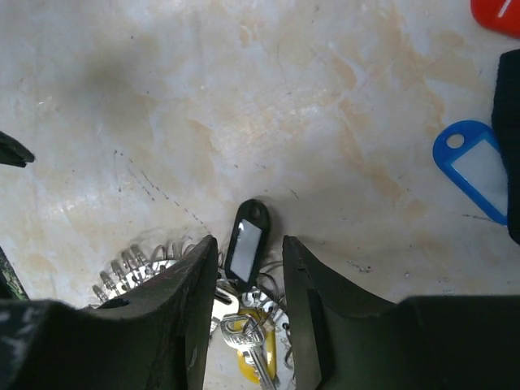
The distance from the camera to the silver key at (x=248, y=340) is 18.0 cm.
Along the tool axis, the black plastic key tag at (x=252, y=227) sits beyond the tool tip by 0.6 cm.
Centering the tool tip on the silver key at (x=248, y=340) calls for a sideways translation of 0.3 cm left.
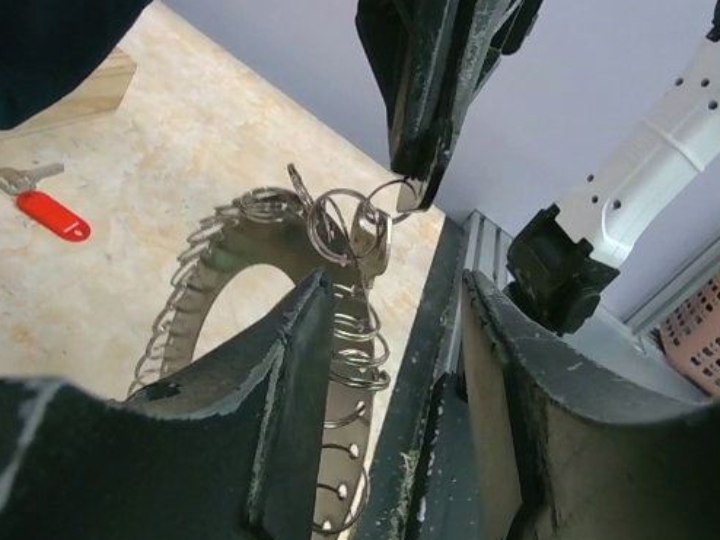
The distance from the camera to the red tag is 36.2 cm.
Centering the tool tip on the red tag calls for a sideways translation of 23.0 cm left.
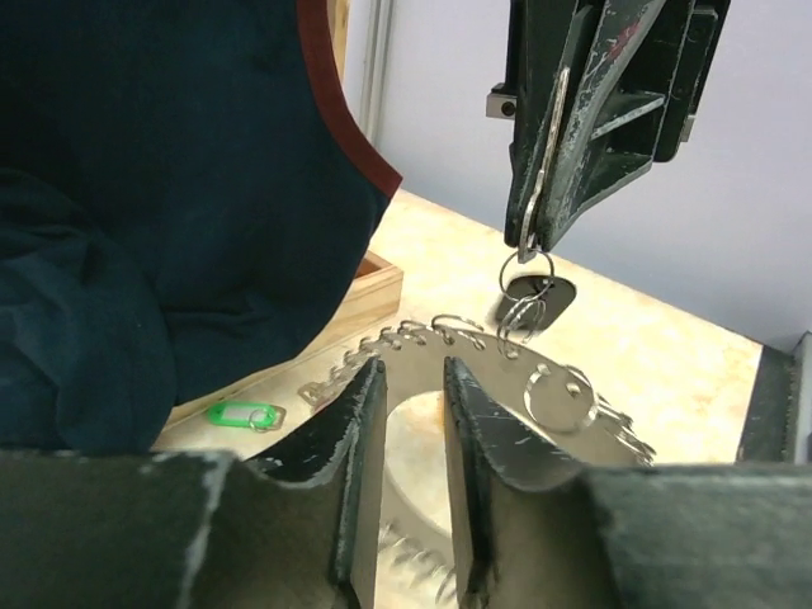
The distance from the camera to the green-tagged key is 37.1 cm.
Centering the tool tip on the green-tagged key calls for a sideways translation of 12.4 cm left.
